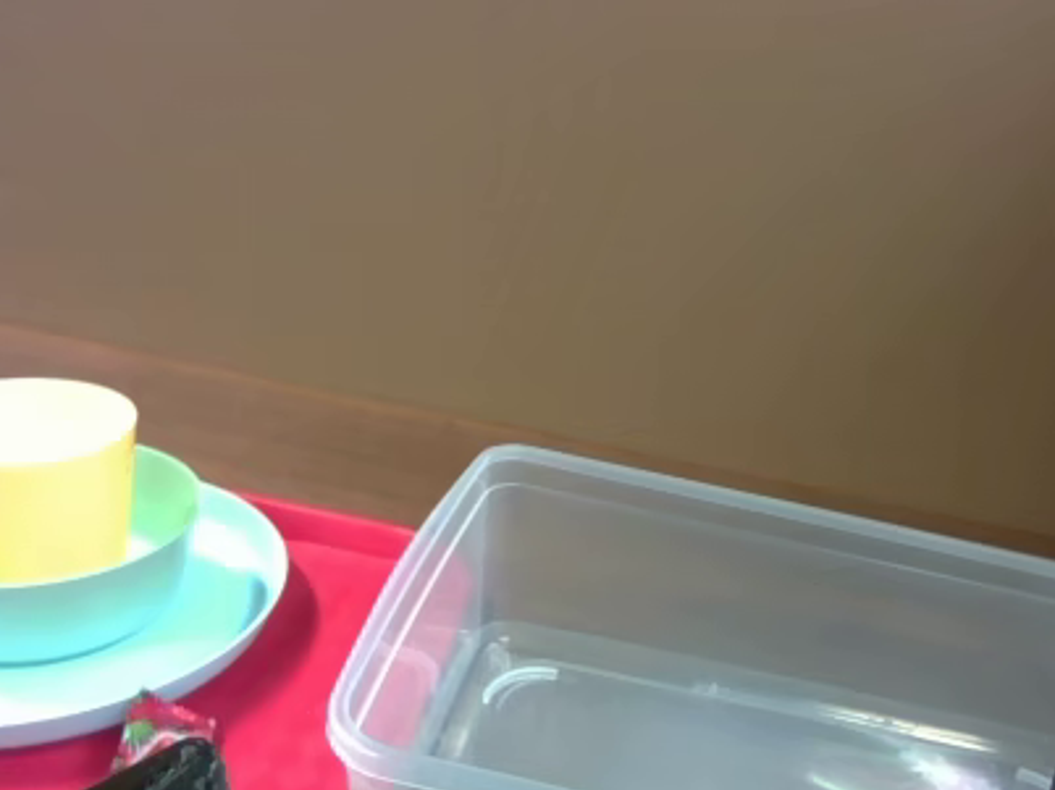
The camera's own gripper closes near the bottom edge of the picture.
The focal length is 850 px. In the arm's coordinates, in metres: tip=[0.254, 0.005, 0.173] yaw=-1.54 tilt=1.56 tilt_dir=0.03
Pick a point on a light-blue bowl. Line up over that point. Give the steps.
Light-blue bowl: pixel (43, 620)
Where the gripper would land: below the image
Gap right in the image ≈ -0.190 m
Gap up in the image ≈ 0.181 m
Image right, in the arm's axes = (cos(yaw), sin(yaw)) = (cos(-1.54), sin(-1.54)) = (0.031, -1.000)
Image up, in the arm's axes = (-sin(yaw), cos(yaw)) = (1.000, 0.031)
Move = gap right × image right + gap up × image up = -0.190 × (0.031, -1.000) + 0.181 × (1.000, 0.031) = (0.175, 0.196) m
Goal = tip + move = (0.254, 0.005) + (0.175, 0.196) = (0.429, 0.201) m
Length of the move = √(0.175² + 0.196²) = 0.263 m
Lined up before moving (within 0.02 m)? 0.263 ≥ 0.02, so no
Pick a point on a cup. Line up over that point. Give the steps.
Cup: pixel (11, 447)
Where the gripper would land: below the image
Gap right in the image ≈ -0.209 m
Gap up in the image ≈ 0.204 m
Image right, in the arm's axes = (cos(yaw), sin(yaw)) = (cos(-1.54), sin(-1.54)) = (0.031, -1.000)
Image up, in the arm's axes = (-sin(yaw), cos(yaw)) = (1.000, 0.031)
Move = gap right × image right + gap up × image up = -0.209 × (0.031, -1.000) + 0.204 × (1.000, 0.031) = (0.198, 0.215) m
Goal = tip + move = (0.254, 0.005) + (0.198, 0.215) = (0.452, 0.220) m
Length of the move = √(0.198² + 0.215²) = 0.292 m
Lined up before moving (within 0.02 m)? 0.292 ≥ 0.02, so no
